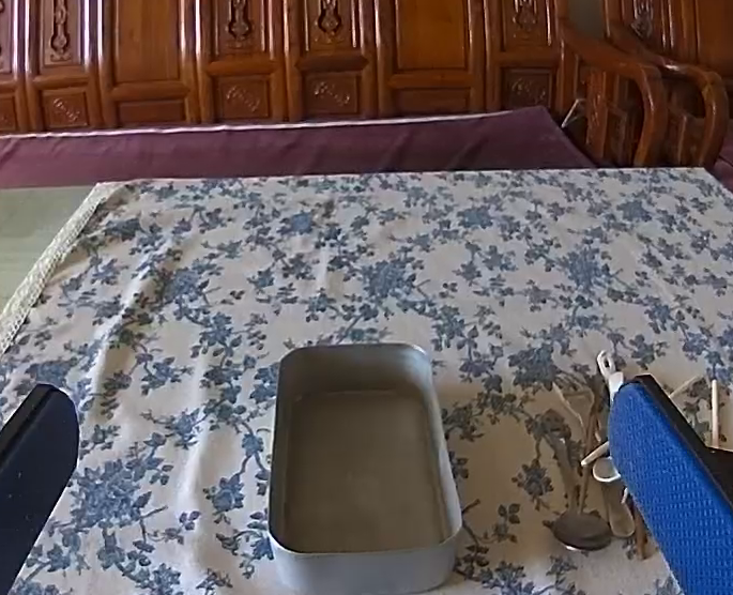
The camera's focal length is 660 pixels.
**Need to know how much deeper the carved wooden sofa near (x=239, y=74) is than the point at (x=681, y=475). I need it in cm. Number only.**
143.7

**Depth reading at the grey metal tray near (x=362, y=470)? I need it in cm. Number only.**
50.4

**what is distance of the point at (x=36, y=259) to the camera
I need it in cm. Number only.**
77.6

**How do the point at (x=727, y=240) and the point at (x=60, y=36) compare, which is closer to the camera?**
point at (x=727, y=240)

